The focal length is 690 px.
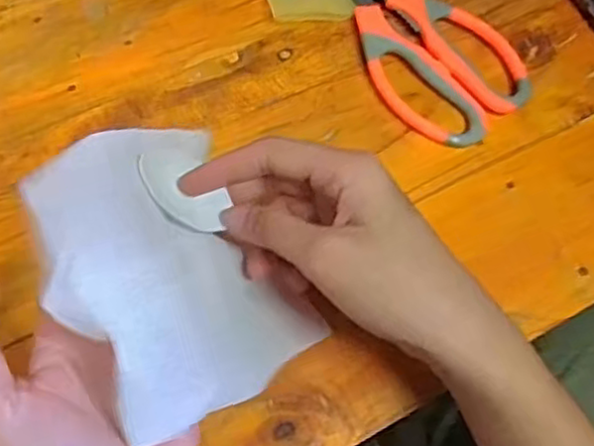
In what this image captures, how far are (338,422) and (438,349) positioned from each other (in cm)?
8.0

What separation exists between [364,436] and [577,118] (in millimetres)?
219

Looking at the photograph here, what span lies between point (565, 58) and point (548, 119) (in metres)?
0.047

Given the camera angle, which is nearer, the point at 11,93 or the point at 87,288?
the point at 87,288

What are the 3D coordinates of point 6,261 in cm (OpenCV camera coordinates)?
(-14.4, 1.9, 33.9)

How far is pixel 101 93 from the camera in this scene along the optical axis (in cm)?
37.8

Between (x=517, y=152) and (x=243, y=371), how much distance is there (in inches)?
7.90

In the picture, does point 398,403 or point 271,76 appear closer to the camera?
point 398,403

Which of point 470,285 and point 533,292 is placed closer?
point 470,285

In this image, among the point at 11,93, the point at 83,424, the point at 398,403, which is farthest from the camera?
the point at 11,93

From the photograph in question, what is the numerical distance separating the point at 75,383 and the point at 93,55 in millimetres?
196

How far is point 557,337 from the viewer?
599 mm

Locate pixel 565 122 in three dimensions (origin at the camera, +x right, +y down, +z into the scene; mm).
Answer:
(153, -58, 404)

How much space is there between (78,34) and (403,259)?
0.783 feet

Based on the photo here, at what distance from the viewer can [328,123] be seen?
389 mm

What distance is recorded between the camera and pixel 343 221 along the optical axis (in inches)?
11.23

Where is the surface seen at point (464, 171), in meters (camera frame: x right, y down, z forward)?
(0.091, -0.029, 0.387)

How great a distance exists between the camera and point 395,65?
1.319 ft

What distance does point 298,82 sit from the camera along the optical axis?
395 millimetres

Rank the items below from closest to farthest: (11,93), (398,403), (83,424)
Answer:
(83,424) < (398,403) < (11,93)

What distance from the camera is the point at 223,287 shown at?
30.5 cm

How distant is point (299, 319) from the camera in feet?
1.080

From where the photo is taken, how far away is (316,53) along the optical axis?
40.3 cm
